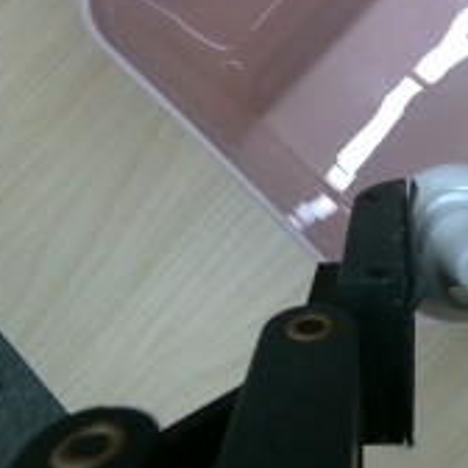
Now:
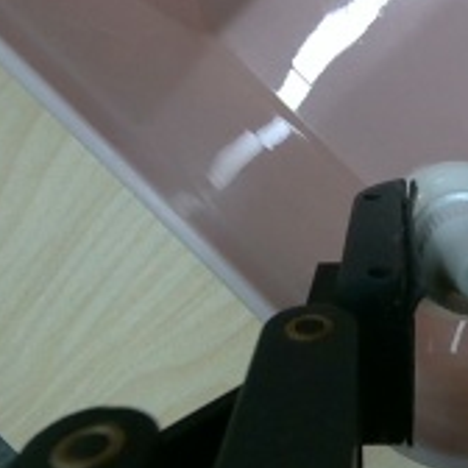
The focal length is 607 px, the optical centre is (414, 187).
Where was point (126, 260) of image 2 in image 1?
[188, 283]
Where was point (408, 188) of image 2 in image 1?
on the gripper
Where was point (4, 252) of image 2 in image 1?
[97, 278]
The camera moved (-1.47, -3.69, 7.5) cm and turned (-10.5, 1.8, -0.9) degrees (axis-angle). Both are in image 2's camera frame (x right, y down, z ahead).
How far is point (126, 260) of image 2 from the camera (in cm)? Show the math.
In image 1: (188, 283)
Lens distortion: small
With the camera's turn undone = (188, 283) rotated by (10.5, -1.8, 0.9) degrees = (168, 168)
Shift in y = 168 - 260 = -92 px
Pixels from centre = 168 - 187 = -19 px
Depth = (focal length * move down - pixels from centre * move ahead) / shift = (607 * (-3.69) - (-19) * 7.5) / (-92) = (-2239.83 - (-142.5)) / (-92) = -2097.33 / (-92) = 22.8 cm
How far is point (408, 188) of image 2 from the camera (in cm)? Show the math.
In image 1: it moves with the camera, so can't triangulate
Depth by eye ~ 11.7 cm
